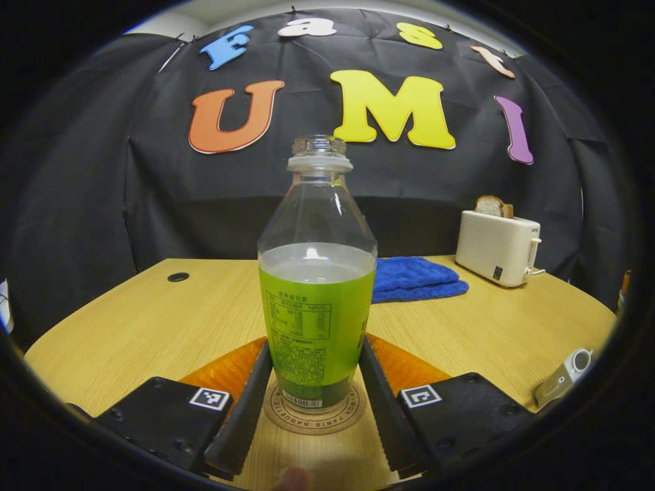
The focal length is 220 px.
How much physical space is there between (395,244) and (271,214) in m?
0.321

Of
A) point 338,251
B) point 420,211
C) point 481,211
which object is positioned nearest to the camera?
point 338,251

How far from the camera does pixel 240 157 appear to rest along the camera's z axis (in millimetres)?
482

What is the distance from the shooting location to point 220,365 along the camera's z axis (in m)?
0.093

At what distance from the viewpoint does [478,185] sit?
1.676ft

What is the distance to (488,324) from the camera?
231 mm

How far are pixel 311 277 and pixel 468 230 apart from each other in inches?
19.98

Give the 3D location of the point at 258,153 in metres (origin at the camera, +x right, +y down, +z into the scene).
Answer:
(-0.169, -0.262, 0.480)

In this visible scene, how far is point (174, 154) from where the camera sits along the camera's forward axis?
1.542ft

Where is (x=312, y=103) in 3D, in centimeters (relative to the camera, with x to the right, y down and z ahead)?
(-3.1, -42.7, 46.0)

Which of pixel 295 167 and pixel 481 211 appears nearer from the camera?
pixel 295 167

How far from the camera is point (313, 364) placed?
0.315 ft

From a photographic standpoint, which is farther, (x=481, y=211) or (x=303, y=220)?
(x=481, y=211)

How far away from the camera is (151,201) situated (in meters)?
0.497

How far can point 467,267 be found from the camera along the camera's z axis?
17.64 inches

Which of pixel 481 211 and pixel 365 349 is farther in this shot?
pixel 481 211

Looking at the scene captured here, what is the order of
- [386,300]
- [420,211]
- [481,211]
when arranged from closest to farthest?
[386,300] → [481,211] → [420,211]

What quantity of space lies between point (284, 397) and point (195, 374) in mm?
74

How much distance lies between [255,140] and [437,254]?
0.601m

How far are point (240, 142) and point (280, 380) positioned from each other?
1.891ft

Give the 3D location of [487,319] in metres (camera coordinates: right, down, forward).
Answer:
(0.244, 0.123, 0.245)

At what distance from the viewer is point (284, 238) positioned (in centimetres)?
9.1

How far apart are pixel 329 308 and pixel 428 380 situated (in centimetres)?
6.6
